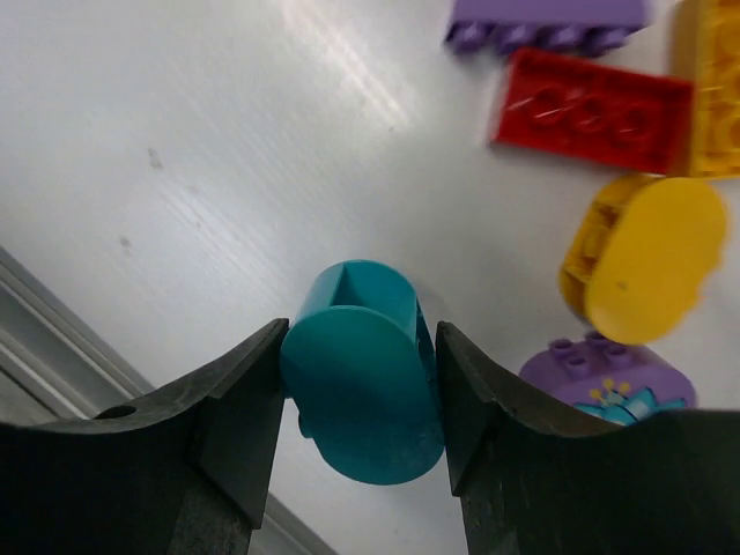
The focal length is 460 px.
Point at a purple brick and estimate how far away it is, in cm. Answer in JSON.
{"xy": [618, 382], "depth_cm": 17.4}
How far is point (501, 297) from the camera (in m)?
0.199
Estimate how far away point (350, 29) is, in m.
0.174
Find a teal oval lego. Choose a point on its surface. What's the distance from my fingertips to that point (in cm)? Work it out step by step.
Where the fingertips would meet: at (362, 332), depth ~ 14.9 cm
Teal oval lego: at (359, 370), depth ~ 12.1 cm
Forward = object depth - fingertip depth = 12.1 - 14.9 = -2.8 cm
Right of the fingertips ~ 0.0 cm
Down from the fingertips ~ 0.7 cm
Straight-line distance = sqrt(forward**2 + right**2 + down**2) = sqrt((-2.8)**2 + 0.0**2 + 0.7**2) = 2.9 cm
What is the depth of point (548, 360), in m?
0.196
